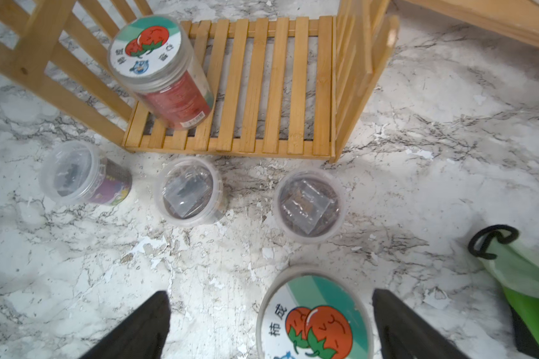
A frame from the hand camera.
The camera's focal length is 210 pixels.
Give your best guess for how wide the jar located at (154, 63) is. I need it in inches.
Answer: 3.0 in
What's the depth to the jar located at (154, 63) (inches)?
Answer: 8.2 in
